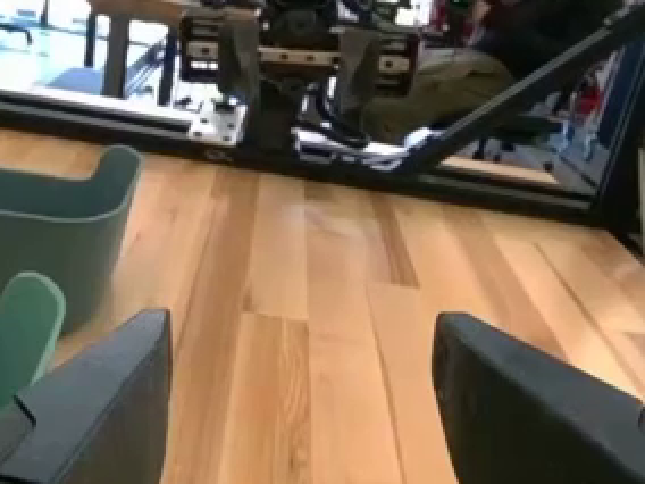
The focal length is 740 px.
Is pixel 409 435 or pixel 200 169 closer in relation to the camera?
pixel 409 435

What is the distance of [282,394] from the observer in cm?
40.5

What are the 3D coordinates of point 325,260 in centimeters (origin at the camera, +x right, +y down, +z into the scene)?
(0.1, 1.4, 58.0)

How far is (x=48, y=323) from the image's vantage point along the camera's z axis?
0.940 ft

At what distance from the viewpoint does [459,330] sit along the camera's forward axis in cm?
9.9

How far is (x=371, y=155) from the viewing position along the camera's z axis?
786mm

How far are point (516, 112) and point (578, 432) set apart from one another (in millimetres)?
714

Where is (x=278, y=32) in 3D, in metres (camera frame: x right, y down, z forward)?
(-0.035, -0.159, 0.556)

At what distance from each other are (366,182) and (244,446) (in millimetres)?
449

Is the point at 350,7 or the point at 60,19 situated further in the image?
the point at 60,19

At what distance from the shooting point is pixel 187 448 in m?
0.35

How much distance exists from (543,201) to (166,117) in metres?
0.41

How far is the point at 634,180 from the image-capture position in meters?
0.78

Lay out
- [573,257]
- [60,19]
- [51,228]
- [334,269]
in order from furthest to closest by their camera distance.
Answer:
1. [60,19]
2. [573,257]
3. [334,269]
4. [51,228]

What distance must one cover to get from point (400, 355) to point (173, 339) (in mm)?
143

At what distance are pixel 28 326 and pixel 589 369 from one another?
1.201ft

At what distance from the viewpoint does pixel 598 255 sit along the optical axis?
72.0 cm

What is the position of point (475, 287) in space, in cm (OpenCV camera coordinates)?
(11.7, 3.5, 59.3)

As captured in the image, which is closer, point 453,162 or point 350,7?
point 350,7

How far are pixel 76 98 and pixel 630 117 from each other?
59.0cm

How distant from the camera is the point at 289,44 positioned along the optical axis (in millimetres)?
559

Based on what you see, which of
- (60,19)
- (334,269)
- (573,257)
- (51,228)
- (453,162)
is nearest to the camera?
(51,228)

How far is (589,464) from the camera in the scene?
0.07 metres
